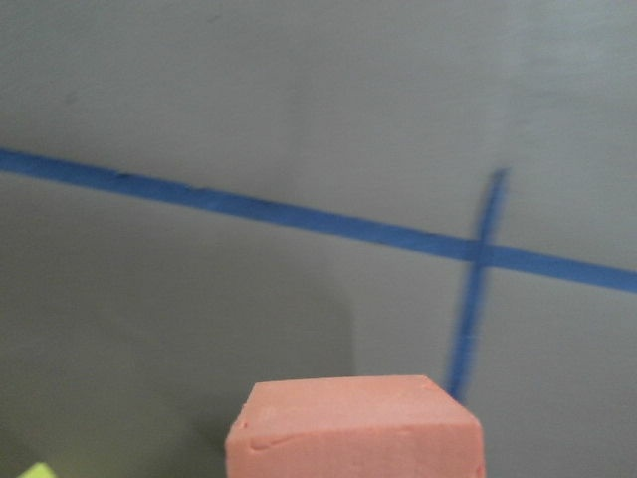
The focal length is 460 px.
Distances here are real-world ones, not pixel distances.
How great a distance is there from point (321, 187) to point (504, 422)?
0.439 feet

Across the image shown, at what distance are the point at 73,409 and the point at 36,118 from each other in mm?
126

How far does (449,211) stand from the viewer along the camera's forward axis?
21.4 cm

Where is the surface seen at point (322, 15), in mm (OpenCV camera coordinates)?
(2, -105, 216)

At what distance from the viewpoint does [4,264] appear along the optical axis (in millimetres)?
196

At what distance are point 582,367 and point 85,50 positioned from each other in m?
0.268

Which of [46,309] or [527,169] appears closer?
[46,309]

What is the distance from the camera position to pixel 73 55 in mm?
205

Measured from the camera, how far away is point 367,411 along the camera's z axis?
5.24 inches

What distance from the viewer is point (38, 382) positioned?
19.3 cm

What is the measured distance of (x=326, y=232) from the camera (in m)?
0.208

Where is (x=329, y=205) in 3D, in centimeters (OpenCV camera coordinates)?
(0.5, -1.6, 20.9)

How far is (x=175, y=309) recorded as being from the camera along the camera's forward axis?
200 mm

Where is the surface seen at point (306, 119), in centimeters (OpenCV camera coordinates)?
(-0.6, -5.6, 21.1)

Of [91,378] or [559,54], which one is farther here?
[559,54]

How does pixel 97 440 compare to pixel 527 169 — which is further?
pixel 527 169

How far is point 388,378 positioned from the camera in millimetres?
159

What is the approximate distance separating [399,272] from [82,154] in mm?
149

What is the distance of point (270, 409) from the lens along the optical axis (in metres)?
0.137

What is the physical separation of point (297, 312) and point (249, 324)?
0.021 meters

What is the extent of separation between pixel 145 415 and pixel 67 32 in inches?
6.76
